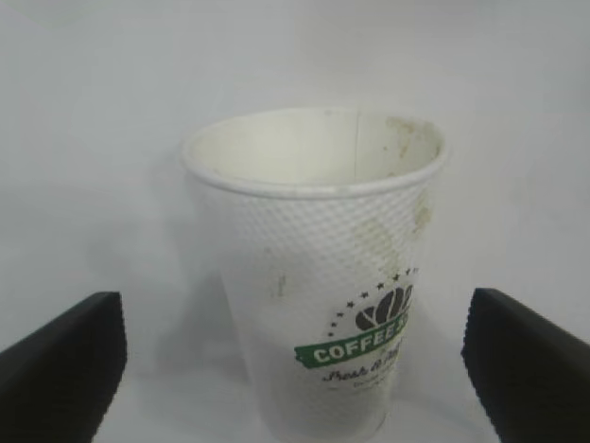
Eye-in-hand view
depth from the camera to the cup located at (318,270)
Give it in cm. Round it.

13 cm.

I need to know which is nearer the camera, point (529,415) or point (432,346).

Point (529,415).

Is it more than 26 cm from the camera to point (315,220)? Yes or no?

No.

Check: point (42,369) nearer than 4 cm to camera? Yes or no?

No.

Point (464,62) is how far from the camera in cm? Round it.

18 cm.

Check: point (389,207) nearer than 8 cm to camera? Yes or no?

No.

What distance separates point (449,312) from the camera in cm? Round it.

23 cm.

